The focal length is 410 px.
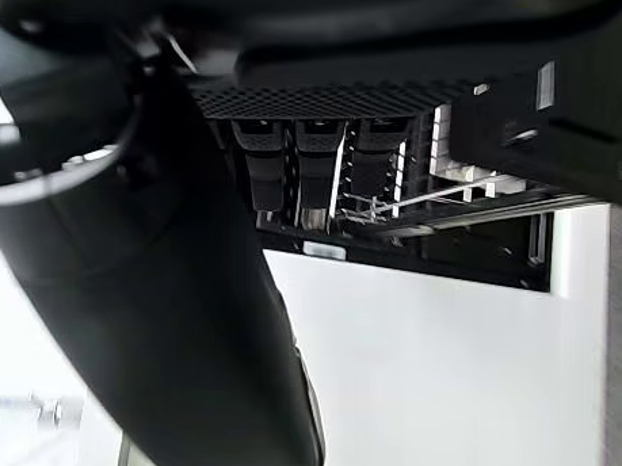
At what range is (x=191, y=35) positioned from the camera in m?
0.049

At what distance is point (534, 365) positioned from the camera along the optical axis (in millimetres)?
620

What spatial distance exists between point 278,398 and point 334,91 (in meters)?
0.053

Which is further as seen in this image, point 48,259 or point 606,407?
point 606,407

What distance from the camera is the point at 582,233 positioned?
2.295 ft

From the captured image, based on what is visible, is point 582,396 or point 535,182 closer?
point 535,182

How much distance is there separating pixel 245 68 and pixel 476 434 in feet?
2.069

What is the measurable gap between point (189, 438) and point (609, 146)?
0.921 ft

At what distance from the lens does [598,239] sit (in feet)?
2.333

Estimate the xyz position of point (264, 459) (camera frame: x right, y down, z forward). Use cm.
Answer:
(-0.9, 4.2, 7.6)

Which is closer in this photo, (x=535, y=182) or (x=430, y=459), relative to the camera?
(x=535, y=182)

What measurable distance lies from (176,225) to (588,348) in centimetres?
78.6

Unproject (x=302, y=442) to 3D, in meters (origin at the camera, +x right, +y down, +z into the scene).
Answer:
(-0.002, 0.041, 0.080)

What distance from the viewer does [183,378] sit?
2.41 inches

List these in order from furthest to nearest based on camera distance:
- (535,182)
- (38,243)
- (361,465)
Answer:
(361,465)
(535,182)
(38,243)

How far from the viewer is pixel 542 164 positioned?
0.220 m

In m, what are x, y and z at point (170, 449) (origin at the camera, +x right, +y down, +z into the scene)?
(-0.024, 0.037, 0.069)

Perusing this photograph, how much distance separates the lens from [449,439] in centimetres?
54.7

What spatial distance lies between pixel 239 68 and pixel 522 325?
670 mm

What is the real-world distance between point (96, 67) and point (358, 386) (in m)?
0.511

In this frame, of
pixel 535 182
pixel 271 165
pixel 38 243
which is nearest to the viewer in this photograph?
pixel 38 243

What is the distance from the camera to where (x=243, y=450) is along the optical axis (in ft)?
0.239

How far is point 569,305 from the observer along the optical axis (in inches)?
26.18
